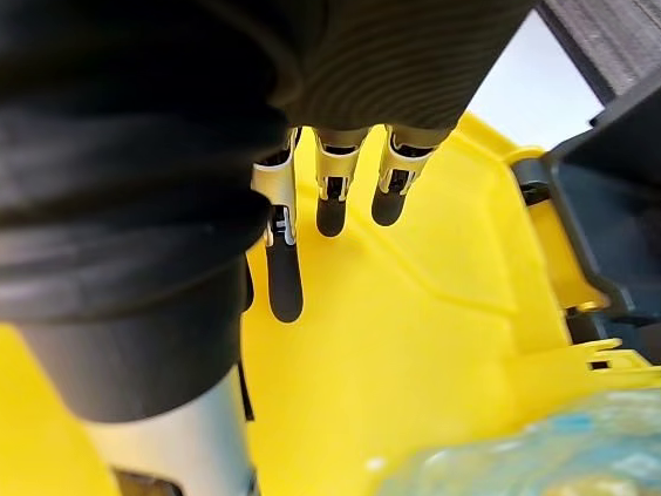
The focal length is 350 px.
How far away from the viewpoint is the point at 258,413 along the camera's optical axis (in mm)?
146

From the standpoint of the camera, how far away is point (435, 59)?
67 millimetres

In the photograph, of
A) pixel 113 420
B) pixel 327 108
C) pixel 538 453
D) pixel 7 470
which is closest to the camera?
pixel 113 420

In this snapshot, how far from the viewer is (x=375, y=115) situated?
0.275ft

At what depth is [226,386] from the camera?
0.210 ft

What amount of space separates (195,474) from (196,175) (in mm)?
54

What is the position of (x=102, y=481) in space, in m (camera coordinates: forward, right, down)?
(0.126, -0.085, 0.087)

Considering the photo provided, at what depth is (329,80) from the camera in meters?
0.071

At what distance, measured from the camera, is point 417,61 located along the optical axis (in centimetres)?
6.8

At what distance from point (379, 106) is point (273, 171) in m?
0.055

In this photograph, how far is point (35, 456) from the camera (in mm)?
122

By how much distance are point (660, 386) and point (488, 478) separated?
0.097 meters

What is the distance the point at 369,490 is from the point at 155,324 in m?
0.154

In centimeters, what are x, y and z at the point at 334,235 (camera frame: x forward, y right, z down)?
(18.5, 0.2, -0.7)

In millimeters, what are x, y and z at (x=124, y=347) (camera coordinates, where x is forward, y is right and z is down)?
(51, -31, 15)

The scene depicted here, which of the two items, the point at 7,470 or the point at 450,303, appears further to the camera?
the point at 450,303

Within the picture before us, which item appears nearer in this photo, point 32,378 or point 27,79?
point 27,79

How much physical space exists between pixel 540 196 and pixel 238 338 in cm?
30.2

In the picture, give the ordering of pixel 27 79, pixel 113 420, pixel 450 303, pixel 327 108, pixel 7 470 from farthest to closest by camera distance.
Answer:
pixel 450 303, pixel 7 470, pixel 327 108, pixel 113 420, pixel 27 79

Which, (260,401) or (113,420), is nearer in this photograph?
(113,420)

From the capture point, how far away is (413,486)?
0.168 m

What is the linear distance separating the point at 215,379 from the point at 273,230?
0.285ft

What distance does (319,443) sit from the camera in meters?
0.157
